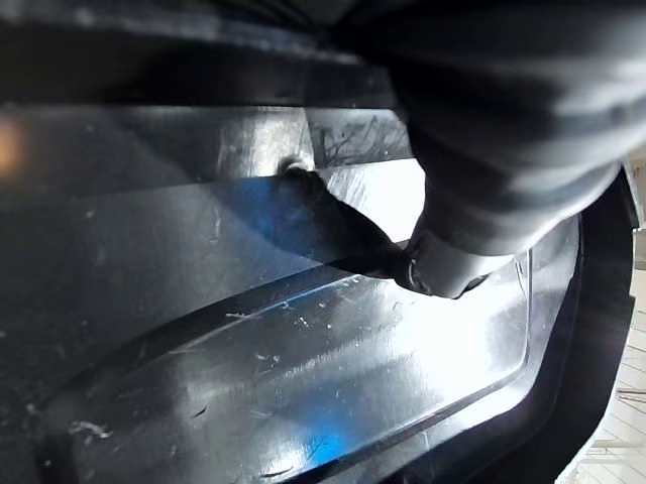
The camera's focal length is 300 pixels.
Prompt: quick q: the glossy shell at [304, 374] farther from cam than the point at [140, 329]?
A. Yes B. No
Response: A

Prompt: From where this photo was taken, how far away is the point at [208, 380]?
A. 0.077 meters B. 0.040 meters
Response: A

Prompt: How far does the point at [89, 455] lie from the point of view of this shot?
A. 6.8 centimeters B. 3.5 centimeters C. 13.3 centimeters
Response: A

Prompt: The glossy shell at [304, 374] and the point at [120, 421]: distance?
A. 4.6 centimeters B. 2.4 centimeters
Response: A

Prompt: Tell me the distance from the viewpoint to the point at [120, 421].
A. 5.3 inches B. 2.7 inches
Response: B

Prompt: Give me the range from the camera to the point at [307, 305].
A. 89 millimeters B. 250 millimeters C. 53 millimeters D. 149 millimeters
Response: A

